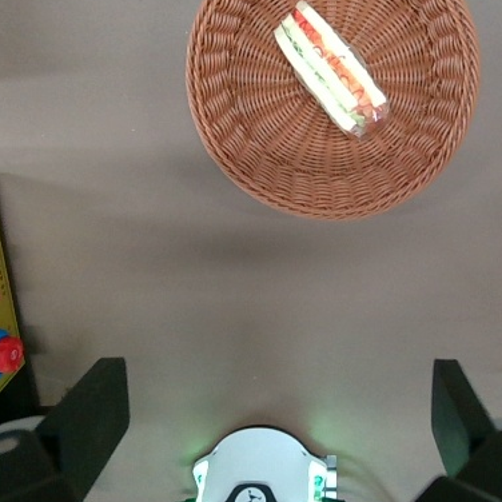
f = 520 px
Prompt: Could you say which is larger in real life, the sandwich or the basket at x=240, y=127?
Response: The basket

Prompt: How do I get the basket at x=240, y=127 to the location of the sandwich at x=330, y=68? Answer in camera directions: left/right, up/down, forward/back.
Response: 9.7 cm right / 4.0 cm up / 9.9 cm back

